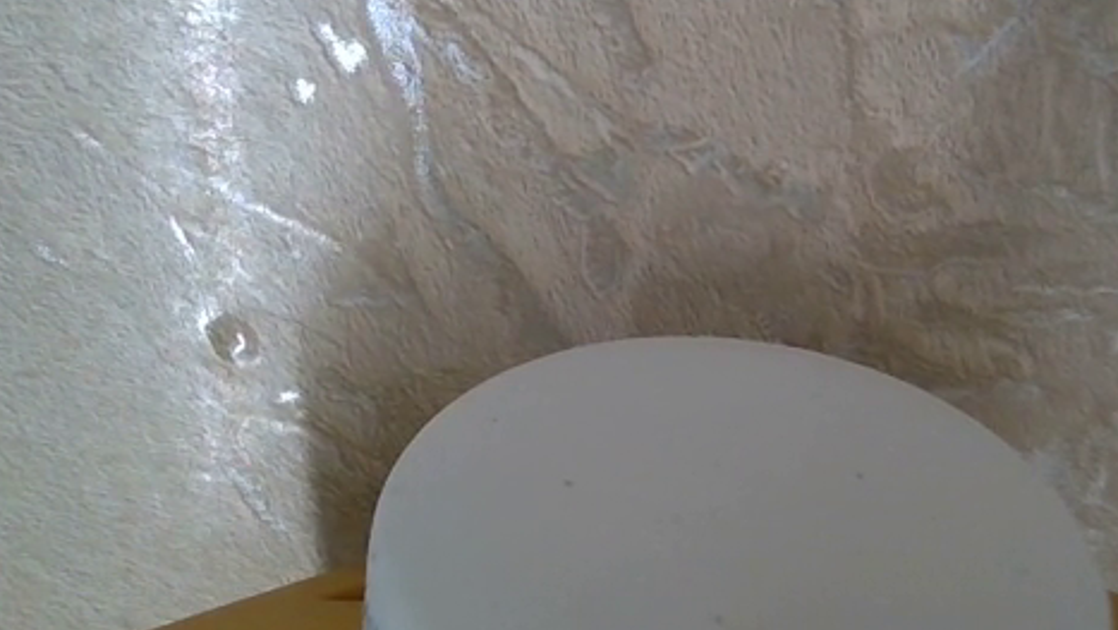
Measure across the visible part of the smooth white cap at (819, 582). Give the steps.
Actual size ≈ 4.7 cm
Edges: (367, 582), (1100, 582)
Size in the image = 1100 - 367 = 733 px
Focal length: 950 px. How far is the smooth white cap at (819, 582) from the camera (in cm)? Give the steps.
Depth = focal length × actual size / size in the image = 950 × 4.7 / 733 = 6.1 cm
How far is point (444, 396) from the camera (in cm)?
8.6
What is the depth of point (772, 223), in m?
0.08
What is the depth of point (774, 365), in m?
0.08
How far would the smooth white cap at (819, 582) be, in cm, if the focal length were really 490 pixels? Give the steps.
Depth = focal length × actual size / size in the image = 490 × 4.7 / 733 = 3.1 cm
